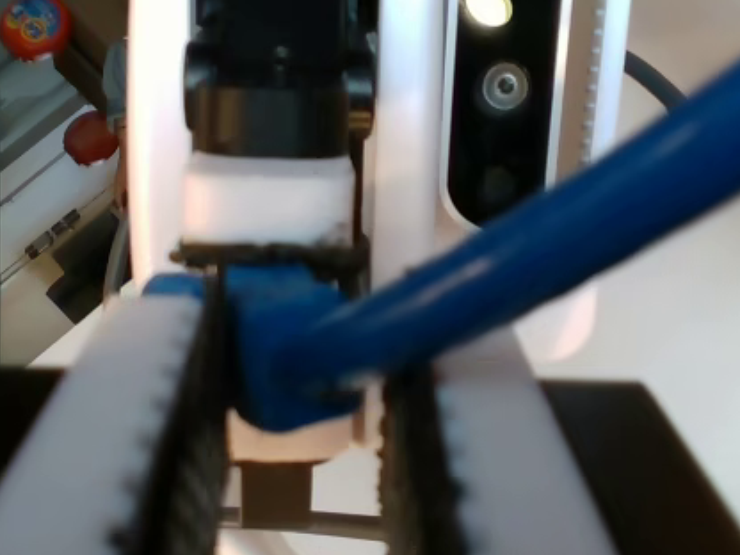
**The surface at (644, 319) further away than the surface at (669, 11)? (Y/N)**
N

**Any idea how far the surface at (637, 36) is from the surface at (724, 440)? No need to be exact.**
0.7 meters

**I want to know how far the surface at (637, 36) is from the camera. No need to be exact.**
1.8 meters

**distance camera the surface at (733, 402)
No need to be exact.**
1.6 meters

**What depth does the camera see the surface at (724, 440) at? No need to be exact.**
1.6 meters

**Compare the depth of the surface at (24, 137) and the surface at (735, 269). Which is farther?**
the surface at (24, 137)

